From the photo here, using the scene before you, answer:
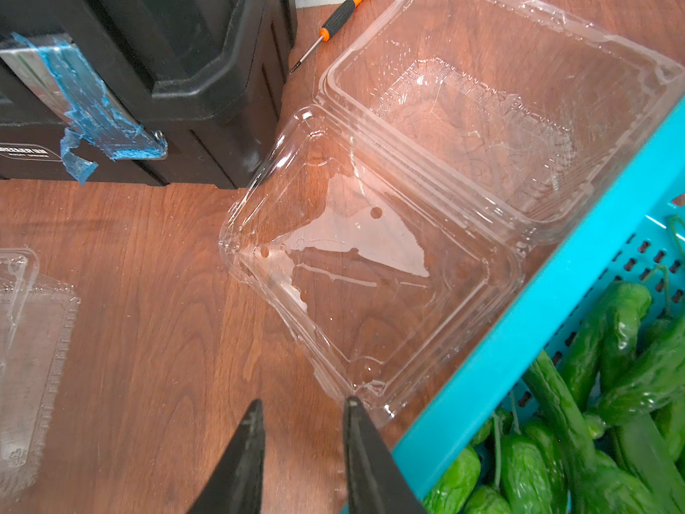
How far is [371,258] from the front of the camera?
0.704 ft

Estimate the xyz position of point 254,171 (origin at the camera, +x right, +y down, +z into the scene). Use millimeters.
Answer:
(-70, -63, 220)

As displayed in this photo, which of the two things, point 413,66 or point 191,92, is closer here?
point 191,92

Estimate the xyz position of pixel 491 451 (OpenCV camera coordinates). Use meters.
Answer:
(0.075, 0.093, 0.157)

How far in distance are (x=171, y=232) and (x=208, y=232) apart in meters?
0.033

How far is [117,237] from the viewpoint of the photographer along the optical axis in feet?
0.746

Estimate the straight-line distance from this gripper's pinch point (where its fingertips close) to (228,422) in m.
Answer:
0.125

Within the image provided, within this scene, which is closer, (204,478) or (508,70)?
(204,478)

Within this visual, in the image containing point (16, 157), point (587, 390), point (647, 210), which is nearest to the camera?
point (647, 210)

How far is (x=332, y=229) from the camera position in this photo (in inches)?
8.75

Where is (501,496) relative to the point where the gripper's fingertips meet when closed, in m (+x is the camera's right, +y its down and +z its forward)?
(0.082, 0.052, 0.046)

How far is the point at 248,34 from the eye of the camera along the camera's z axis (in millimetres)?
145

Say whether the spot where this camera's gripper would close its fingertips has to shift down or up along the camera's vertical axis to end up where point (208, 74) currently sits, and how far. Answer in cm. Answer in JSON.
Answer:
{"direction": "up", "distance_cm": 13.0}

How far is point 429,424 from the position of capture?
0.296 ft

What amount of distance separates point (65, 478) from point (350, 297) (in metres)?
0.227

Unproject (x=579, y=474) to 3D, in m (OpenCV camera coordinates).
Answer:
(0.102, 0.089, 0.138)

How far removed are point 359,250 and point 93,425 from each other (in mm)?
223

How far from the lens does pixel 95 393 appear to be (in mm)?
193

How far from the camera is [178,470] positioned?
0.179 meters

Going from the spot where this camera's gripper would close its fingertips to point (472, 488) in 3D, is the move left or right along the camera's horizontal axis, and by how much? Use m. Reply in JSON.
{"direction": "right", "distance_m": 0.068}

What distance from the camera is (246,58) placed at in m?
0.143

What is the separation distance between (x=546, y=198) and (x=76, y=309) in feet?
1.205

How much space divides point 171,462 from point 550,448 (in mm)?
219

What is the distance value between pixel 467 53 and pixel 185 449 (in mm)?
353

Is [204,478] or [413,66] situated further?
[413,66]

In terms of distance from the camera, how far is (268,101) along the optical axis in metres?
0.220

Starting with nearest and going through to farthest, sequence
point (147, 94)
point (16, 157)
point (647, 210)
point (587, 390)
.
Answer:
point (647, 210)
point (147, 94)
point (587, 390)
point (16, 157)
